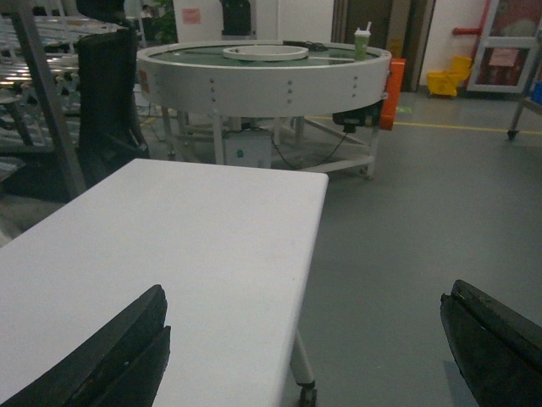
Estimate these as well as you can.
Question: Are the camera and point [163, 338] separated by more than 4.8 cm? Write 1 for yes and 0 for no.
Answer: 1

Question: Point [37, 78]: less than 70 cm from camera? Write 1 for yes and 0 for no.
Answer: 0

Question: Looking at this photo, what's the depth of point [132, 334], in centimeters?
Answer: about 8.1 cm

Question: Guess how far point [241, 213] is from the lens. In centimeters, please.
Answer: about 64.6 cm

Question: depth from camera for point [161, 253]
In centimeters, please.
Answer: about 53.9 cm

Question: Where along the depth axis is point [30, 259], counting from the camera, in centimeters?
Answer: about 52.3 cm

